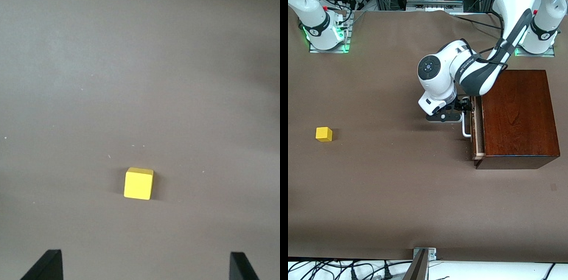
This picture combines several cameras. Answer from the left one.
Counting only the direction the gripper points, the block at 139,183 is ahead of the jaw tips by 37.5 cm.
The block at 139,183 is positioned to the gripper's left.
